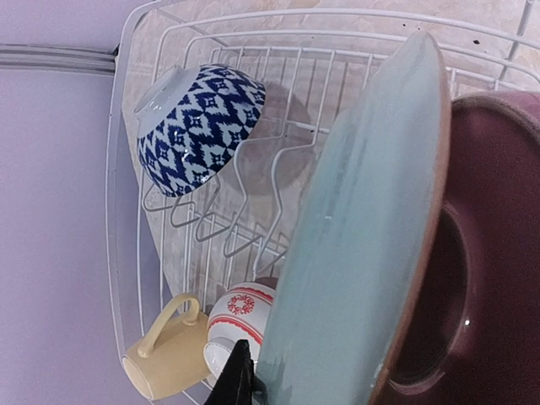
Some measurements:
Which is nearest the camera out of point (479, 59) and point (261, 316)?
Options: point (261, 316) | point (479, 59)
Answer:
point (479, 59)
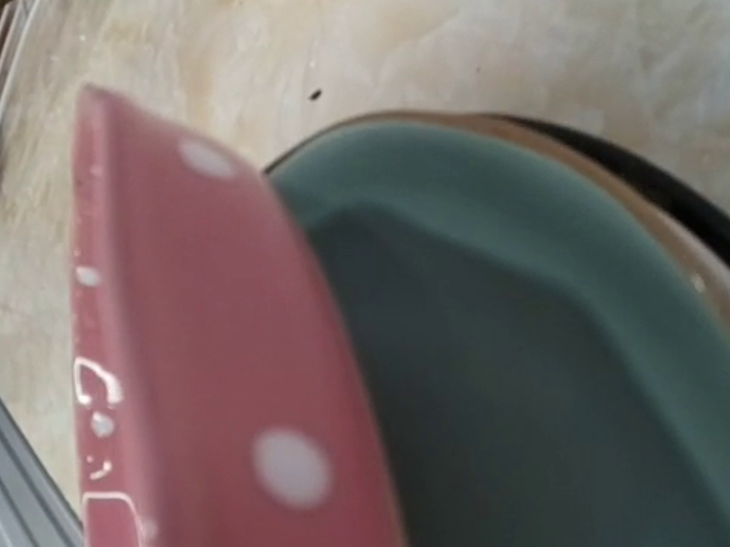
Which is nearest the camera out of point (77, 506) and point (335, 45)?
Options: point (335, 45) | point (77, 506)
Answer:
point (335, 45)
